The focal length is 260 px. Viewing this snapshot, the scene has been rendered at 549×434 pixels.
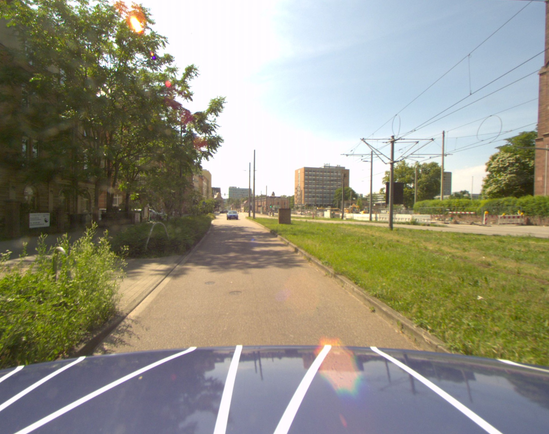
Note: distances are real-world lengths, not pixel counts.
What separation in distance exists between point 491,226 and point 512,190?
107 feet

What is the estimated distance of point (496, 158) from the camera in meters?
58.3

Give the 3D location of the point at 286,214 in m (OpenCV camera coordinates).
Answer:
(0.93, -0.24, 26.66)

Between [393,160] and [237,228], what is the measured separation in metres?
13.4

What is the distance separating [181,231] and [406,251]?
30.7ft

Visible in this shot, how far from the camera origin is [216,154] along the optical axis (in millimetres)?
20799

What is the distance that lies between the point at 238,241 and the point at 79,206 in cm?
1997

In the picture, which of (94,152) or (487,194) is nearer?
(94,152)

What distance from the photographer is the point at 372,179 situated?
39.0m

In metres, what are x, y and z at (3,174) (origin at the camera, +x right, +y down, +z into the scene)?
(-18.34, -2.87, 15.28)

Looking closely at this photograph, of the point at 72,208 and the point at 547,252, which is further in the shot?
the point at 72,208

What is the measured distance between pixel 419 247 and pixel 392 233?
8.51 meters

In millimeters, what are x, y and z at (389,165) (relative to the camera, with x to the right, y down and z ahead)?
(8709, -4032, 21856)

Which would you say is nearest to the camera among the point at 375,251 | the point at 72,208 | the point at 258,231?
the point at 375,251

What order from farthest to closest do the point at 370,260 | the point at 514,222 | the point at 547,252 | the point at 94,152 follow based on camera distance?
the point at 514,222 > the point at 94,152 > the point at 547,252 > the point at 370,260

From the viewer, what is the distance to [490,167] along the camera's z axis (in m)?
57.4

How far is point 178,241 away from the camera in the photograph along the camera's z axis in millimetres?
9159

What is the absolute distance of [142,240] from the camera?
8676mm

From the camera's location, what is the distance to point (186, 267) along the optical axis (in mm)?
7509

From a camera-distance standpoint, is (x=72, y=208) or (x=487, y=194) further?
(x=487, y=194)

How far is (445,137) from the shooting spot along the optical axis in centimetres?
4354

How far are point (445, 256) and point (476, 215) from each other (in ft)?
103

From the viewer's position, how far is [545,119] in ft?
130
